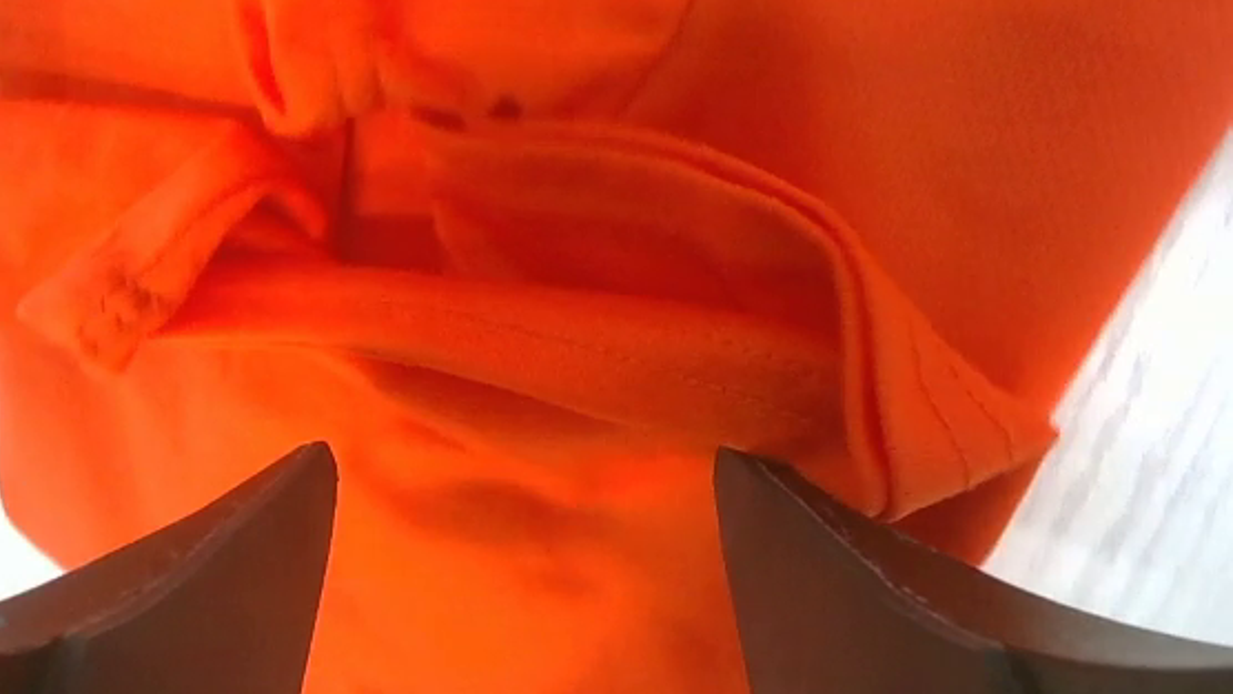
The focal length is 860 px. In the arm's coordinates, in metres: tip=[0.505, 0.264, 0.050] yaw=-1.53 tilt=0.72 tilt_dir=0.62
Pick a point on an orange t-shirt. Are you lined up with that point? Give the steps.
Orange t-shirt: pixel (531, 171)
Where the gripper would land if lowered straight down: (542, 443)
Gap right in the picture ~ -0.003 m
Gap up in the picture ~ 0.048 m
Picture right, in the arm's axes = (cos(yaw), sin(yaw)) = (cos(-1.53), sin(-1.53)) = (0.041, -0.999)
Picture up, in the arm's axes = (-sin(yaw), cos(yaw)) = (0.999, 0.041)
Move = gap right * picture right + gap up * picture up = -0.003 * (0.041, -0.999) + 0.048 * (0.999, 0.041) = (0.048, 0.005) m
New position = tip + move = (0.505, 0.264) + (0.048, 0.005) = (0.553, 0.269) m
Length of the move = sqrt(0.048**2 + 0.005**2) = 0.048 m
Lined up (within 0.02 m)? 0.048 >= 0.02, so no
